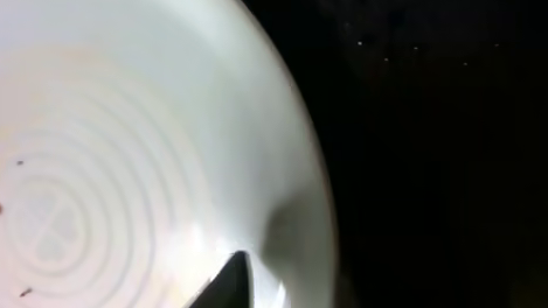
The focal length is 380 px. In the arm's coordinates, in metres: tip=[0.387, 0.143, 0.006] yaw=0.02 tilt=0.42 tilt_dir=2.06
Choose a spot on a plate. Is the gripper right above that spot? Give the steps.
Plate: at (120, 162)
Spot straight below the gripper: (290, 277)
Gap right in the image ≈ -0.050 m
Gap up in the image ≈ 0.029 m
Image right, in the arm's axes = (cos(yaw), sin(yaw)) = (cos(0.02), sin(0.02)) = (1.000, 0.020)
Image up, in the arm's axes = (-sin(yaw), cos(yaw)) = (-0.020, 1.000)
Move = gap right × image right + gap up × image up = -0.050 × (1.000, 0.020) + 0.029 × (-0.020, 1.000) = (-0.051, 0.028) m
Target = tip + move = (0.387, 0.143) + (-0.051, 0.028) = (0.336, 0.171) m
Distance to move = √((-0.051)² + 0.028²) = 0.058 m
Lined up (within 0.02 m)? 0.058 ≥ 0.02, so no
